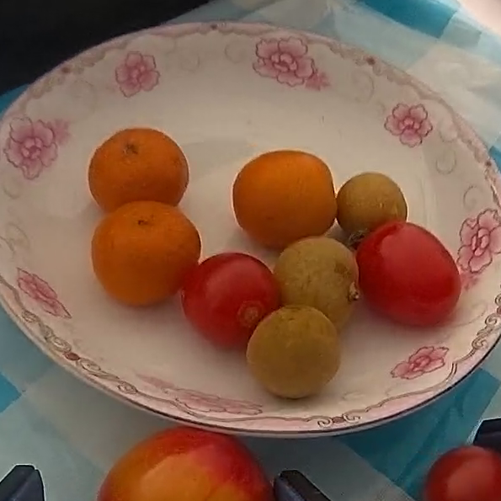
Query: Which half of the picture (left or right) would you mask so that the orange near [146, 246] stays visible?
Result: Right
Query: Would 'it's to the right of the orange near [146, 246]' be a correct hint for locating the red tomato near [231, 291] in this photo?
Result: Yes
